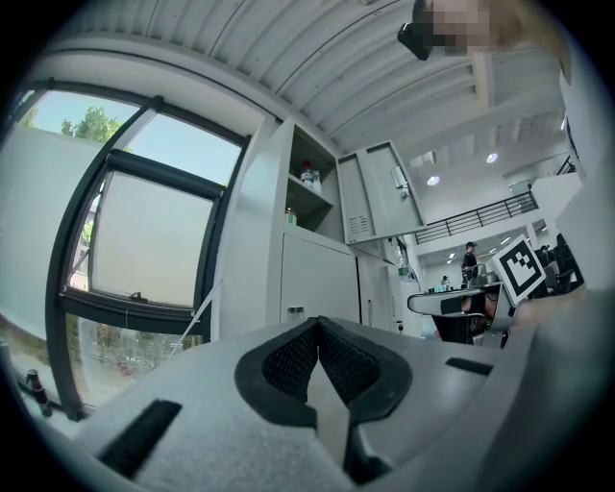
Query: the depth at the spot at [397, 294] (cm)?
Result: About 71.5 centimeters from the camera.
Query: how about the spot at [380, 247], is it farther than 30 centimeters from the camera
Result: yes
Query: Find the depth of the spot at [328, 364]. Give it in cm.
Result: Roughly 8.5 centimeters from the viewpoint.
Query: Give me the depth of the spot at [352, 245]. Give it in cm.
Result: 47.0 centimeters.
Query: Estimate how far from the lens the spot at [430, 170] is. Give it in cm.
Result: Depth: 406.5 centimeters.
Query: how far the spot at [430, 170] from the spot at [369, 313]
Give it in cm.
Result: Straight line: 626.9 centimeters.
